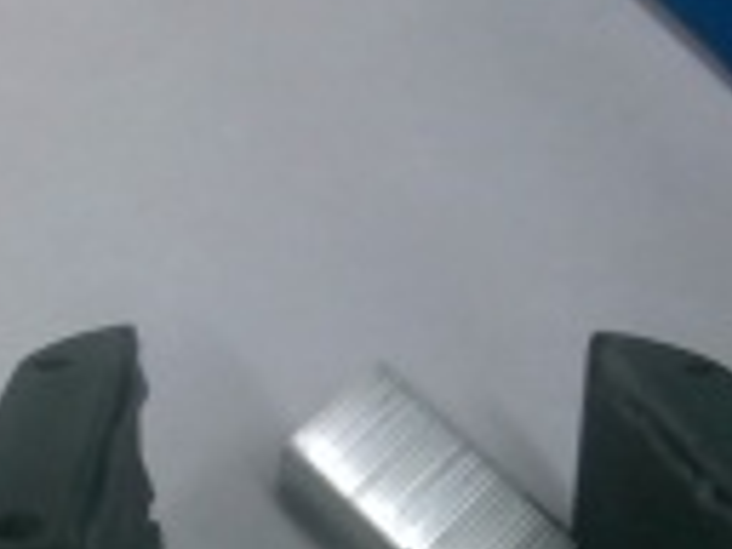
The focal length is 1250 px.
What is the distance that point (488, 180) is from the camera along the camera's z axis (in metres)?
0.135

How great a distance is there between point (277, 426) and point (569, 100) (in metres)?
0.052

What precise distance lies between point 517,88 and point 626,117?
0.48 inches

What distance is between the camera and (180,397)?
0.117 m

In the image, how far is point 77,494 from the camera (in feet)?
0.233

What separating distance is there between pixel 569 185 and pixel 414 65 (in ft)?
0.073

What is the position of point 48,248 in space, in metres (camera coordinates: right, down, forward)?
(-0.032, -0.003, 0.124)

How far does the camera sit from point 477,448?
0.380ft

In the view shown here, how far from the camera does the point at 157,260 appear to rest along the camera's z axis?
12.5cm

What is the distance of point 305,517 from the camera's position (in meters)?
0.112

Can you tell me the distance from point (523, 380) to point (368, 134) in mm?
33

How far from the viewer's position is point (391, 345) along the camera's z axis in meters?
0.123

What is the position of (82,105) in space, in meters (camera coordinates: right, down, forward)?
(-0.031, -0.018, 0.135)

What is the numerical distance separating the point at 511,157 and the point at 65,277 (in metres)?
0.049

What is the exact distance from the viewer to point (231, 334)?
12.2cm

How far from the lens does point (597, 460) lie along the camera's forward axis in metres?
0.091

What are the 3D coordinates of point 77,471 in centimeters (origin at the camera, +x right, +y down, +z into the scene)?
(-1.7, 1.2, 7.3)
